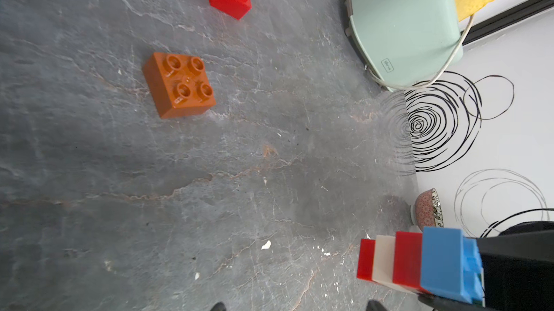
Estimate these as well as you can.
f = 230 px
In image coordinates where x increases rightward, what sign, positive or negative, does the horizontal displacement from the orange brick @ x=181, y=90 to the blue brick @ x=450, y=252 have?
[A] negative
[B] positive
Answer:
[B]
If the blue brick @ x=450, y=252 were nudged slightly to the left from the camera's view, would the blue brick @ x=450, y=252 and the orange brick @ x=181, y=90 end up closer together or further apart?
[A] closer together
[B] further apart
Answer:
[A]
Which of the blue brick @ x=450, y=252 or the orange brick @ x=181, y=90 would a wiper moving downward from the image's top border reach sooner?
[A] the blue brick
[B] the orange brick
Answer:
[B]
